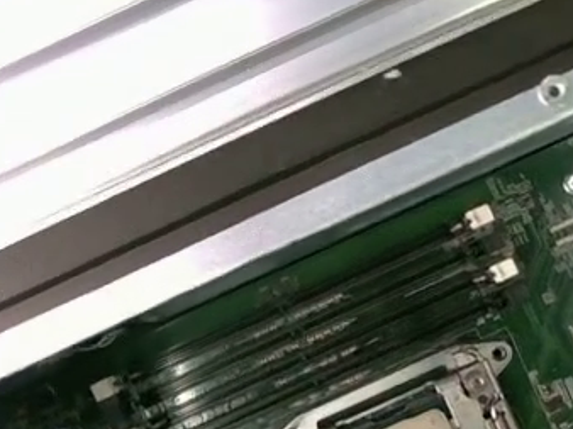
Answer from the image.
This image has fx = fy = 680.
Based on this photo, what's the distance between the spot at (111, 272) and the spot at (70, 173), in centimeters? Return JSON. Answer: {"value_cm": 19.9}
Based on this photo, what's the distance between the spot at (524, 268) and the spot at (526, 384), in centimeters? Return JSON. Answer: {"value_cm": 4.3}
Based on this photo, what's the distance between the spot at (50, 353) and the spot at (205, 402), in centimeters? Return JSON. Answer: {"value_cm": 15.3}
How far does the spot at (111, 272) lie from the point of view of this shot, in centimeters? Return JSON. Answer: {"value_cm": 10.9}
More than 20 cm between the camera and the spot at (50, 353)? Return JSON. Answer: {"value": false}
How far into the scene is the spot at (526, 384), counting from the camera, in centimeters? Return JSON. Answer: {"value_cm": 23.9}
